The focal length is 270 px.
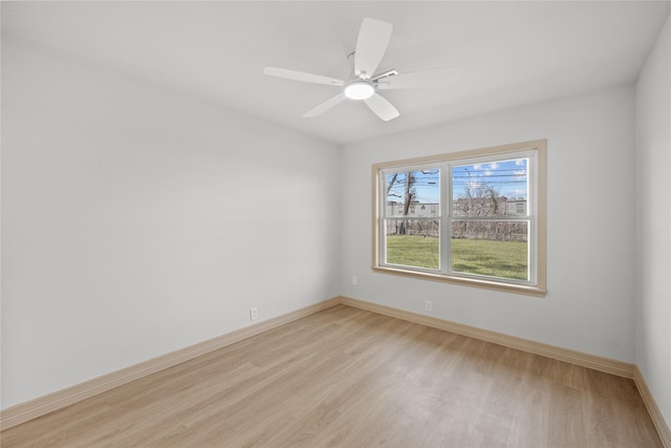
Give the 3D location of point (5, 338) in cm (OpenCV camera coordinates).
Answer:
(-210, 73, 174)

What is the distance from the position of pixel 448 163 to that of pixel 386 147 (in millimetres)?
888

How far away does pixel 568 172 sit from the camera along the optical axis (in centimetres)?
258

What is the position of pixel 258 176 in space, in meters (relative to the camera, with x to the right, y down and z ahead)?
(-0.91, -0.55, 3.20)

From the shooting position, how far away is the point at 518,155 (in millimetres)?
2947

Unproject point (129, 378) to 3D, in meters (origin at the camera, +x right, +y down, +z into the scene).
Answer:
(-1.69, 1.26, 2.23)

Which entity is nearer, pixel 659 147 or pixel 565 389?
pixel 659 147

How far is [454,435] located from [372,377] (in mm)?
765

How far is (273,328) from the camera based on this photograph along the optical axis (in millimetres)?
3312

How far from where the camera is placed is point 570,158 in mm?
2566

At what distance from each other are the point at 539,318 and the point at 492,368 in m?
0.78

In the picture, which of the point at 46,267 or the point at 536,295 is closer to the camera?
the point at 46,267

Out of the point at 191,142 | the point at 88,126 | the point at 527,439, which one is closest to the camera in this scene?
the point at 527,439

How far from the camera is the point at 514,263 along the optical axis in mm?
3018

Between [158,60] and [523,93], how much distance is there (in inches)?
123

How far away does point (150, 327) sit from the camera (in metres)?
2.36

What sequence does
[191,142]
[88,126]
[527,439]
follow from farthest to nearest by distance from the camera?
[191,142] → [88,126] → [527,439]

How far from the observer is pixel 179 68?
216 cm

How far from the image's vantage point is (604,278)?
7.95 feet

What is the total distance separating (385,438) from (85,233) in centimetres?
253

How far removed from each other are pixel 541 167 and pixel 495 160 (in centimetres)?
49

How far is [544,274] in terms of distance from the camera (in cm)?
270

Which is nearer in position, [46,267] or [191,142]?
[46,267]
